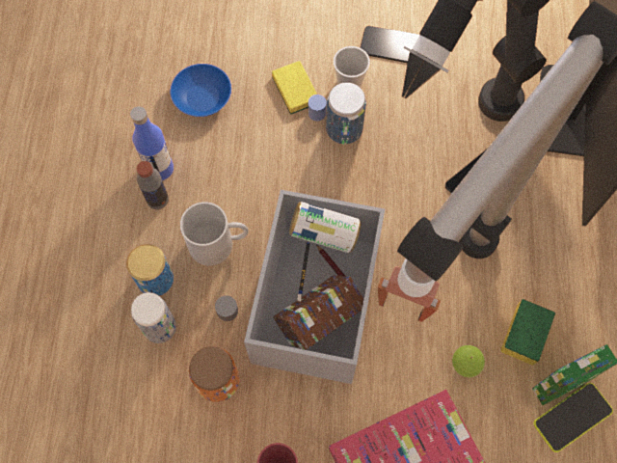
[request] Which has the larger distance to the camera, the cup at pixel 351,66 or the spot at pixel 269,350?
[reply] Probably the cup at pixel 351,66.
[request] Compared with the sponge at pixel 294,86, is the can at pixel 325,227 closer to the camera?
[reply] Yes
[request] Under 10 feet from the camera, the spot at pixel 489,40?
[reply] Yes
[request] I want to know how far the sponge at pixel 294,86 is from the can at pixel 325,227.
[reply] Looks like 1.4 feet.
